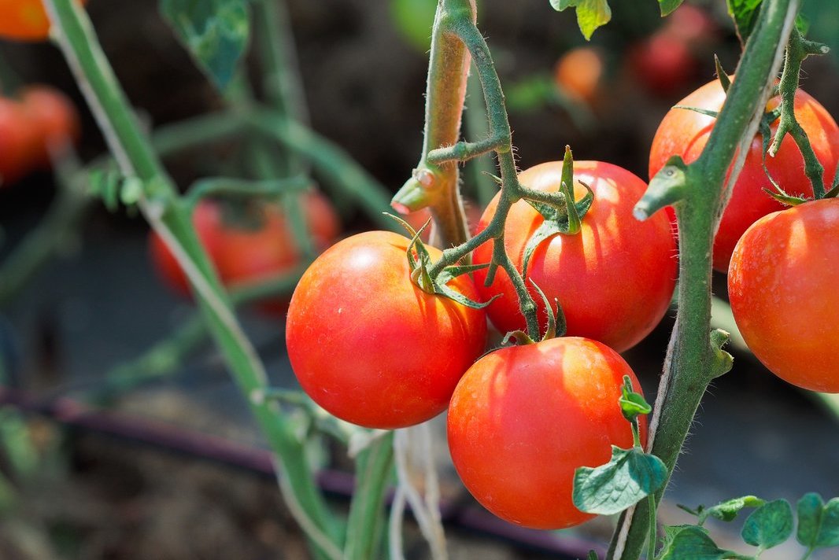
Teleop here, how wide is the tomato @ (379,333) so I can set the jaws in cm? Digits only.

6.9

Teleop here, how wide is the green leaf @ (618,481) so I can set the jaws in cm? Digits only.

2.0

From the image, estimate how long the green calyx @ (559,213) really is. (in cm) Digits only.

4.9

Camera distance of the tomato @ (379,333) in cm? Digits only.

45.9

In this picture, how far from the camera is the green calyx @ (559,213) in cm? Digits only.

46.2

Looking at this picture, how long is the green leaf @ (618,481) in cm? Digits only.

3.1

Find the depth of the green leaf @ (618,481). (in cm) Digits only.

40.8

